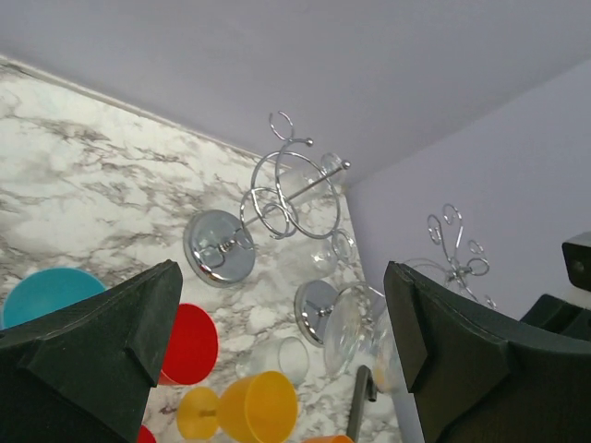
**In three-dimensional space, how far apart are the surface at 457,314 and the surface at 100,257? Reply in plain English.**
The distance from the surface at 457,314 to the surface at 100,257 is 53.6 centimetres.

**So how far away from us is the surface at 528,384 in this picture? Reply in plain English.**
The picture puts the surface at 528,384 at a depth of 6.0 centimetres.

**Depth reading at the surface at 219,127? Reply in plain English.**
The estimated depth of the surface at 219,127 from the camera is 75.8 centimetres.

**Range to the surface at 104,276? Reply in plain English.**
The depth at the surface at 104,276 is 51.0 centimetres.

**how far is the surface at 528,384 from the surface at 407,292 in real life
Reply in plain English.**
The real-world distance between the surface at 407,292 and the surface at 528,384 is approximately 6.4 centimetres.

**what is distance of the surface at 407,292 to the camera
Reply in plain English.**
Looking through the camera, the surface at 407,292 is about 12.4 centimetres away.

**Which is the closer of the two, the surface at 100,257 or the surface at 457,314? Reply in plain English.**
When the surface at 100,257 and the surface at 457,314 are compared by distance to the camera, the closer is the surface at 457,314.

